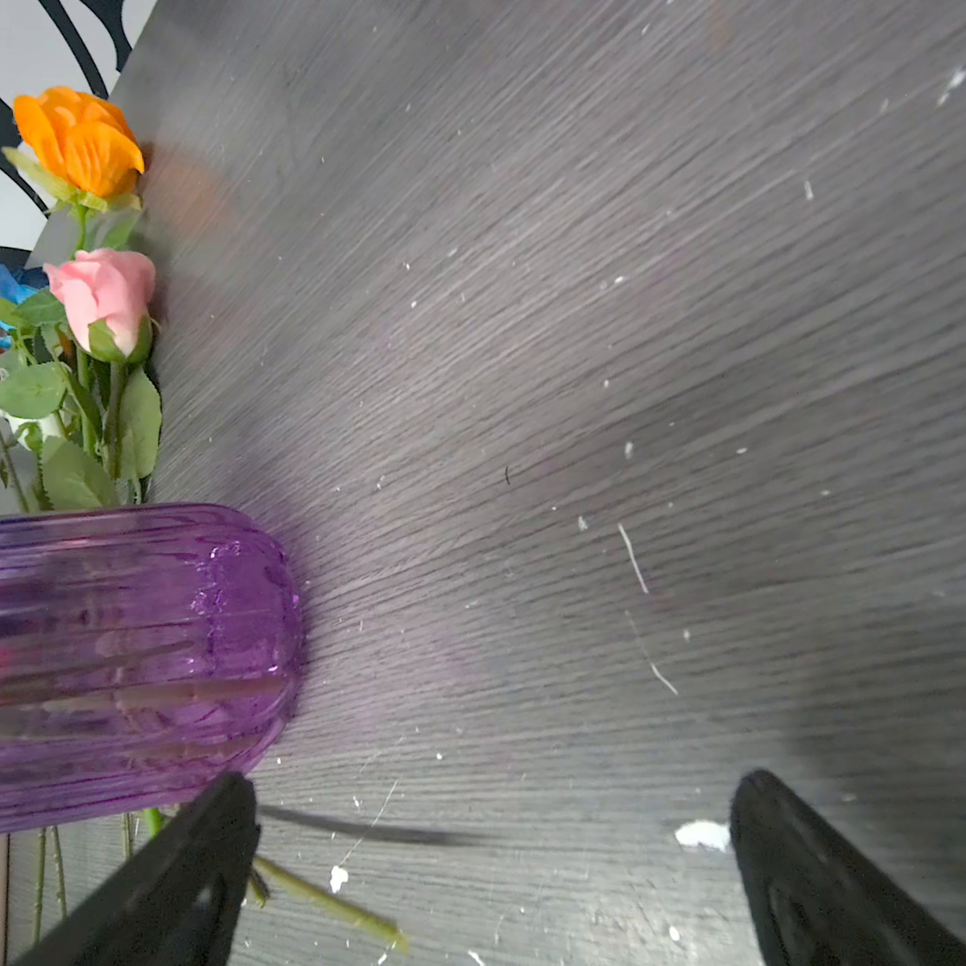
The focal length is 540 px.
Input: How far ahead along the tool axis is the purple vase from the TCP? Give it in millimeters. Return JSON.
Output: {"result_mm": 56}
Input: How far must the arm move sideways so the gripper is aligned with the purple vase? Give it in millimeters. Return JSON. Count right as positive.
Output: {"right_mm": -139}
